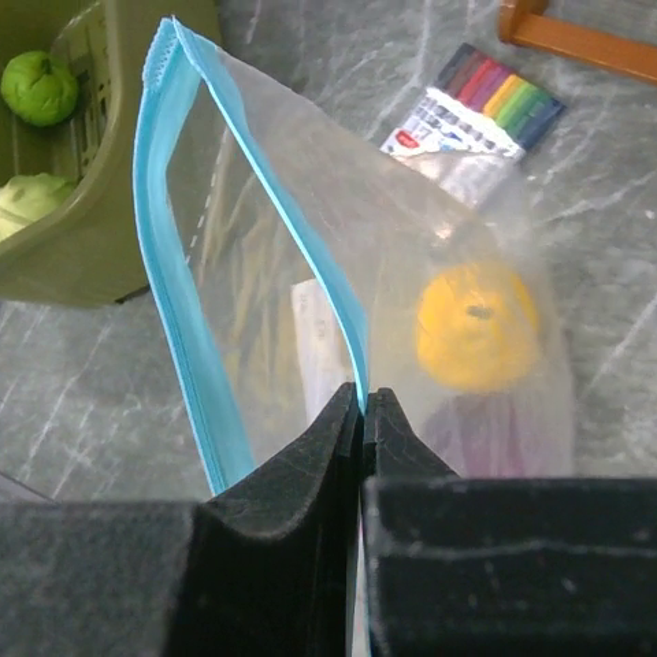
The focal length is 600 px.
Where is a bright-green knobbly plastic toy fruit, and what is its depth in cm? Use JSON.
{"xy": [39, 82], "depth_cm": 58.0}
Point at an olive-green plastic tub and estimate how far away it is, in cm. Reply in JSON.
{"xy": [66, 263], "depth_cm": 44.5}
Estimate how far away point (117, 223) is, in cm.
41.7
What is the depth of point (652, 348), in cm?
36.8
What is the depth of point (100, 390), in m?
0.583
